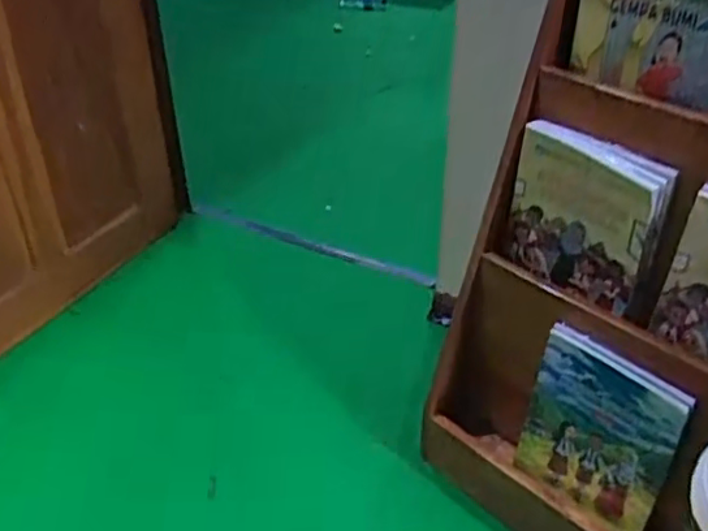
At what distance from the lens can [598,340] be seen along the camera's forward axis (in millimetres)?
996

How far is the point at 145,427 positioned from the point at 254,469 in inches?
9.53

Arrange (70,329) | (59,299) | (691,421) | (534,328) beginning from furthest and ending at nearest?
(59,299)
(70,329)
(534,328)
(691,421)

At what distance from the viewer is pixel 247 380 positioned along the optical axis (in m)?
1.536

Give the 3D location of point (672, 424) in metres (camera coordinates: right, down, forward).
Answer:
(0.411, 0.206, 0.963)

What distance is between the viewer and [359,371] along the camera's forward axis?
64.09 inches

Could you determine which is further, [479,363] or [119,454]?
[119,454]

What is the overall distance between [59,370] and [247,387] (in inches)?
14.46

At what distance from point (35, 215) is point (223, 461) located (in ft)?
1.986

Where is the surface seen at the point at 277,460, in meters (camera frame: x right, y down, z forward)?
(-0.152, 0.388, 1.488)

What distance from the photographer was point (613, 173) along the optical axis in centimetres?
94.2

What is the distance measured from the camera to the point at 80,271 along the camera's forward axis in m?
1.615

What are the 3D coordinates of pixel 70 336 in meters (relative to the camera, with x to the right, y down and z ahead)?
(-0.554, 0.139, 1.457)

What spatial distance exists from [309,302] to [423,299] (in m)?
0.246

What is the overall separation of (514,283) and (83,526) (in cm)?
94.0

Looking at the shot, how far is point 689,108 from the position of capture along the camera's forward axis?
91.7 centimetres

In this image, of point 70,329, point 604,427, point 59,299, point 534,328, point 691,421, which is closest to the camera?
point 691,421

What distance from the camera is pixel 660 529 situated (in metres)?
1.014

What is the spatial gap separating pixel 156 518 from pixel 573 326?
3.010 feet

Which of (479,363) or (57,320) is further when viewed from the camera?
(57,320)

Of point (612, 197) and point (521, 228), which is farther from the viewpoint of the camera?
point (521, 228)

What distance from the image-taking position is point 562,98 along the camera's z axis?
0.970 m

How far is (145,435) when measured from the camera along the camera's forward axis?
4.854ft
